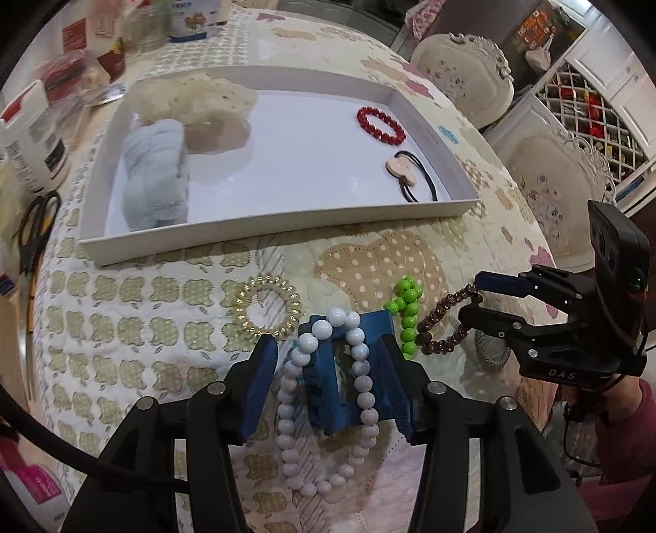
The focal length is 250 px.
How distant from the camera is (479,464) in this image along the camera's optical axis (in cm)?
14.5

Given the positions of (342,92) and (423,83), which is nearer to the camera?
(342,92)

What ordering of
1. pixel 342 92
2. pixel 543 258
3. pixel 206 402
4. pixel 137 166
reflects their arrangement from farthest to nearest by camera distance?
1. pixel 543 258
2. pixel 342 92
3. pixel 137 166
4. pixel 206 402

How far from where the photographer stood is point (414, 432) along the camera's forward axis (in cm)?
6.4

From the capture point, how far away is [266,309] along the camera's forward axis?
0.478 feet

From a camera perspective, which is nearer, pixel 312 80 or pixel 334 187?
pixel 334 187

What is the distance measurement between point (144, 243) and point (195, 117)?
105mm

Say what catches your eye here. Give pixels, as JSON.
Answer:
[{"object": "clear gold coil hair tie", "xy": [267, 308]}]

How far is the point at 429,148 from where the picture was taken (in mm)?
262

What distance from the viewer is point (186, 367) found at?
0.118m

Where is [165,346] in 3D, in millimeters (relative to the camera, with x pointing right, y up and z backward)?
(-92, -40, -117)

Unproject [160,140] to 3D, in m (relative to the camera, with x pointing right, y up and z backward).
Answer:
(-0.108, 0.087, -0.119)

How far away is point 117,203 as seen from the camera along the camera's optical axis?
132mm

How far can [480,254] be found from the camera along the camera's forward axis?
236mm

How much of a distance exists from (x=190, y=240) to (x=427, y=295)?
174 mm

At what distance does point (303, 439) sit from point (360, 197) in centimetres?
18.2

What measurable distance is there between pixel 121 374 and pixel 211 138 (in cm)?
17.9

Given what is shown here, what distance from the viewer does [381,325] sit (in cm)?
13.4
